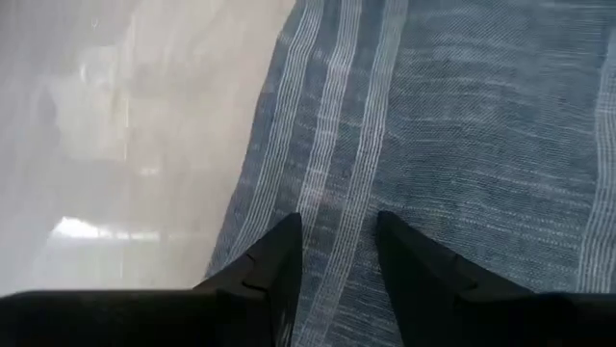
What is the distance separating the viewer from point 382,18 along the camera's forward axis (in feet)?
0.396

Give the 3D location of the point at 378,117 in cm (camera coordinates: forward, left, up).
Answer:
(11.5, -2.5, 2.1)

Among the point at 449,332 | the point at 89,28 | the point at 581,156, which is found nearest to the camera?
the point at 449,332

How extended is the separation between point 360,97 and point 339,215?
4.4cm

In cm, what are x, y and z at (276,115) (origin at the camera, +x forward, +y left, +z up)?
(11.8, 1.2, 2.3)

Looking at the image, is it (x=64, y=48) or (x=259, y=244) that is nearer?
(x=259, y=244)

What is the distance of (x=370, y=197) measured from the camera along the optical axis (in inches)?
4.41

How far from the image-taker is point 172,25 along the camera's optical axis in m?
0.131

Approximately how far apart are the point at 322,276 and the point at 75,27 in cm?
15.4

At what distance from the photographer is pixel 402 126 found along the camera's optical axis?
0.113m

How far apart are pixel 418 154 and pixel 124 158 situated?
0.116 m

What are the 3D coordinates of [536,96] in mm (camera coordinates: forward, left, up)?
(107, -78, 27)

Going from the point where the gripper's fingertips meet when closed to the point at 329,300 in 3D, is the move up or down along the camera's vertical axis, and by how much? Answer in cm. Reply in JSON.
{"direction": "down", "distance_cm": 2.5}

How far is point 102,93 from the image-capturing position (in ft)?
0.439

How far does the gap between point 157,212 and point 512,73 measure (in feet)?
0.464

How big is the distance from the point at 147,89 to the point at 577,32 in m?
0.163

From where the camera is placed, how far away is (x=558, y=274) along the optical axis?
0.097 metres

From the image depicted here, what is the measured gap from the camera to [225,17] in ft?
0.418

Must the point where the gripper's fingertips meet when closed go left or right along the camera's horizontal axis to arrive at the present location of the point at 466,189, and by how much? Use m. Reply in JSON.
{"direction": "right", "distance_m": 0.041}

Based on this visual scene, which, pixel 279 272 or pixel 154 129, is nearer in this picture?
pixel 279 272

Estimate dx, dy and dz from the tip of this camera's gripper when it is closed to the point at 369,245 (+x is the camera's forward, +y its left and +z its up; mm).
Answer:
(0, -10, -6)

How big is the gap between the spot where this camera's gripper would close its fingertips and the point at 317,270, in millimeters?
17

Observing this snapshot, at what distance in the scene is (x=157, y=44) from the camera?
13.2 cm

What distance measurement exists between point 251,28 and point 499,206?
0.112 metres

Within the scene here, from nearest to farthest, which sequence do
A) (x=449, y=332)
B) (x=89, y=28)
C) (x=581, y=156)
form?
(x=449, y=332) → (x=581, y=156) → (x=89, y=28)

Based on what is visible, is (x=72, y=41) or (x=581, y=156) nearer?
(x=581, y=156)

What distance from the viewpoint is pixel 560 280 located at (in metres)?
0.097
